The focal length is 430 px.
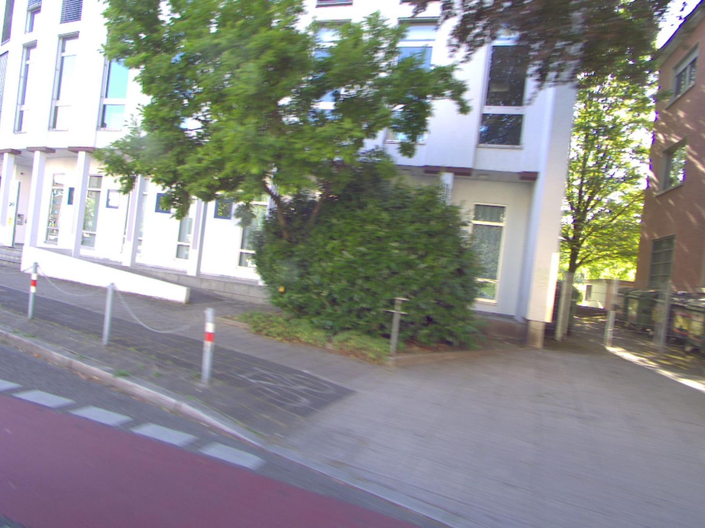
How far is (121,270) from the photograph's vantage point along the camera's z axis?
42.7ft

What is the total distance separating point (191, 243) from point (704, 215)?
51.6 feet

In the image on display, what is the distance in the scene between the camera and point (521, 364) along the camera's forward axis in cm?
799

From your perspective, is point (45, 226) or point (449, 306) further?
point (45, 226)

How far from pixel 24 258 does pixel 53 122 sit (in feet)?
16.8

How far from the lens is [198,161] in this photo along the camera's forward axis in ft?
22.9

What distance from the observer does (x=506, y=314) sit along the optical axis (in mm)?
12217

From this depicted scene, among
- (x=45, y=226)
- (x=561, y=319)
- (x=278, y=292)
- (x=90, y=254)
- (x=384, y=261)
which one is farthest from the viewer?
(x=45, y=226)

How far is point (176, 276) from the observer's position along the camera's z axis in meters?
13.0

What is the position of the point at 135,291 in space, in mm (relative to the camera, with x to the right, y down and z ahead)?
(-5703, 691, 11278)

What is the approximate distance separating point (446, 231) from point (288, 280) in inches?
119

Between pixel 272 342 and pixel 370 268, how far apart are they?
220 cm

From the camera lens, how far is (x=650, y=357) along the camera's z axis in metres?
10.3

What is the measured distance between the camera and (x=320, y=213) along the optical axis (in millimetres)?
8005

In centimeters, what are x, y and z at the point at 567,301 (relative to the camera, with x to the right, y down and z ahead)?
(547, 91, 1120)

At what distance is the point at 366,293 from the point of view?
726cm

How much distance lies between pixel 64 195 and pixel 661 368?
19.8m

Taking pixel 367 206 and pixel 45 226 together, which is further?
pixel 45 226

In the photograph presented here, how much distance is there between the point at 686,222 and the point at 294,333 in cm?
1425

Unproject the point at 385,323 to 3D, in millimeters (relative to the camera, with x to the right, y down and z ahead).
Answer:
(559, 972, 7370)

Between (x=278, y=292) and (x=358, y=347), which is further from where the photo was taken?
(x=278, y=292)

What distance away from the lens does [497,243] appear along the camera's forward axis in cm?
1254

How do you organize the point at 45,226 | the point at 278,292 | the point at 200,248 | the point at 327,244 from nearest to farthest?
the point at 327,244
the point at 278,292
the point at 200,248
the point at 45,226
